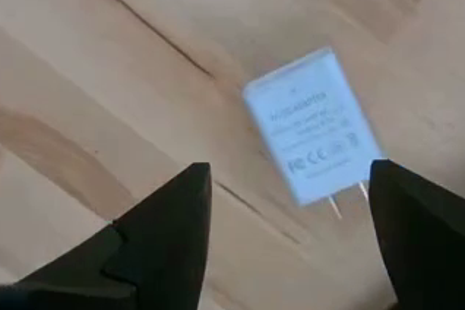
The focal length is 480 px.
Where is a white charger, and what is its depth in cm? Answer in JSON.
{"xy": [313, 145], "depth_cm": 17.0}
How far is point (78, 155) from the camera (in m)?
0.206
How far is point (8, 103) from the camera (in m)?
0.202
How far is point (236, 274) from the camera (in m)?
0.215
